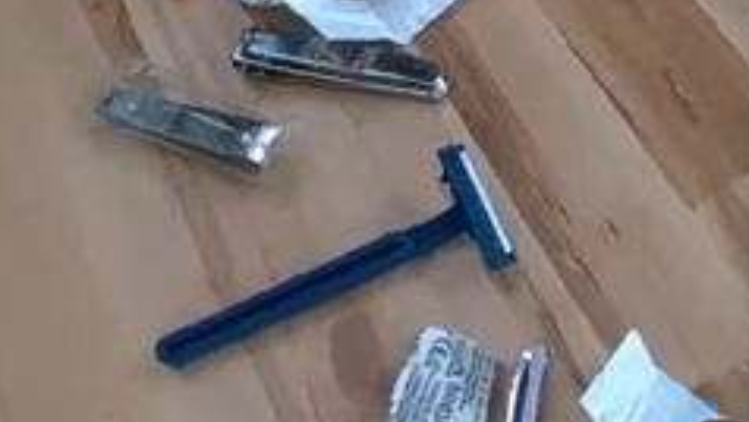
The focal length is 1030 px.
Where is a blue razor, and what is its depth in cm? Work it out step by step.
Position in the image: (467, 218)
Opposite edges: (174, 367), (488, 200)
Apparent size = sqrt((488 - 174)^2 + (367 - 200)^2) = 356 px
True size: about 11.1 cm
Distance = focal length * true size / apparent size = 1030 * 11.1 / 356 = 32.1 cm
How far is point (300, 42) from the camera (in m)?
0.359
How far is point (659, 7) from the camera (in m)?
0.343
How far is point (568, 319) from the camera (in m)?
0.302
